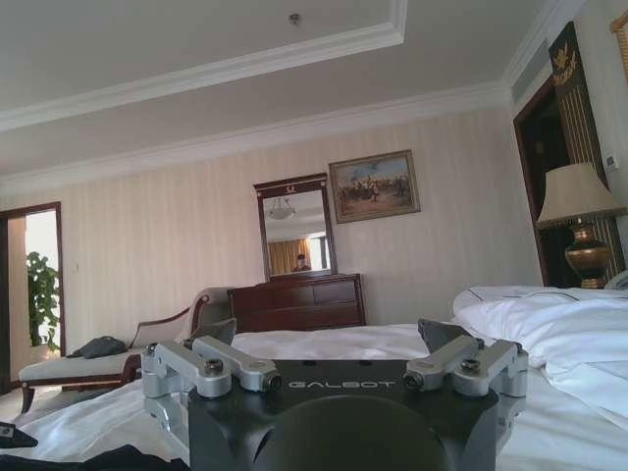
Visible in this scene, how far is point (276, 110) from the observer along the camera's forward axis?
3560 mm

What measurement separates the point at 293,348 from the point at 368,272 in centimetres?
239.5

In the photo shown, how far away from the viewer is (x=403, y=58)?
2964 millimetres

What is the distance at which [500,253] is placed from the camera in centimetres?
336.8

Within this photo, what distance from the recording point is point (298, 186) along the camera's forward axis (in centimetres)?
371.7

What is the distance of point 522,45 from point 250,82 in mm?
2119

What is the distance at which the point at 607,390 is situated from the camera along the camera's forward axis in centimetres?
44.9

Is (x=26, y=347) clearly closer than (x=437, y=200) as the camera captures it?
No

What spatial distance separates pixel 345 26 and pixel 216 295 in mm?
2265

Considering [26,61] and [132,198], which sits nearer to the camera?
[26,61]

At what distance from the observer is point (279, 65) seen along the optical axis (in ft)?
9.457

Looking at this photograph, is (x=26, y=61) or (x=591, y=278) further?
(x=26, y=61)

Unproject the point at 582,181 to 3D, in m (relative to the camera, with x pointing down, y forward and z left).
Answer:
(-0.308, 2.072, -1.479)

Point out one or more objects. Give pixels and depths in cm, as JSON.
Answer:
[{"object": "bed", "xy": [549, 335], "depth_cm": 63.8}]

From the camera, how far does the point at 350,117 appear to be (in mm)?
3748

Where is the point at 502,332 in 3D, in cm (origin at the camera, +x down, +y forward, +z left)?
(22.7, 91.6, -46.2)

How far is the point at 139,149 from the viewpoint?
407.0 centimetres

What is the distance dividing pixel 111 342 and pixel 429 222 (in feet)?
10.290
